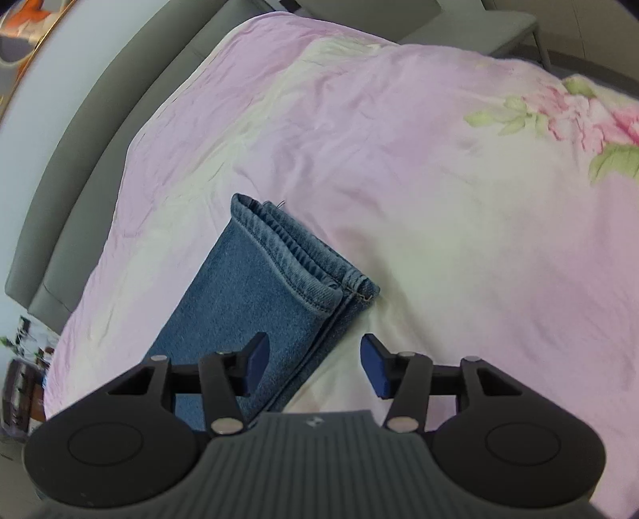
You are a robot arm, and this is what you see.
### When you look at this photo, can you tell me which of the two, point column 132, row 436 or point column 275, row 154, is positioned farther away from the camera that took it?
That's point column 275, row 154.

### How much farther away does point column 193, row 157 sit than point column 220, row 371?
Just about 51.1 cm.

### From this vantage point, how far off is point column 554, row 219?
About 12.9 cm.

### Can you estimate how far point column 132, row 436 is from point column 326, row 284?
My estimate is 15.1 cm.

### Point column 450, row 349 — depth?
I'd say 14.8 cm.

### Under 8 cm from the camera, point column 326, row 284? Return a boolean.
false

